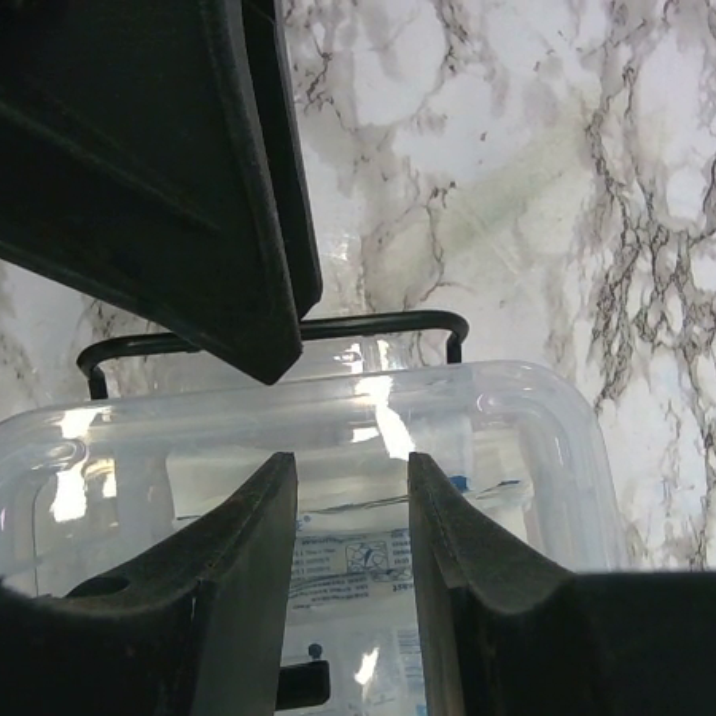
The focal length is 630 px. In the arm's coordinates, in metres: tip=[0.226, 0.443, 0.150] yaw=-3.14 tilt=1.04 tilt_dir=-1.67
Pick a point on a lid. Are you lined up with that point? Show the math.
Lid: at (61, 494)
Spot straight below the gripper: (345, 469)
Offset right in the image ~ -0.068 m
Offset up in the image ~ -0.006 m
Image right, in the arm's axes = (cos(yaw), sin(yaw)) = (cos(-3.14), sin(-3.14)) = (-1.000, -0.002)
Image up, in the arm's axes = (-sin(yaw), cos(yaw)) = (0.002, -1.000)
Move = offset right * image right + offset up * image up = -0.068 * (-1.000, -0.002) + (-0.006) * (0.002, -1.000) = (0.068, 0.006) m
Target = tip + move = (0.226, 0.443) + (0.068, 0.006) = (0.294, 0.449) m
Length of the move = sqrt(0.068**2 + 0.006**2) = 0.068 m
Lined up (within 0.02 m)? 0.068 >= 0.02, so no
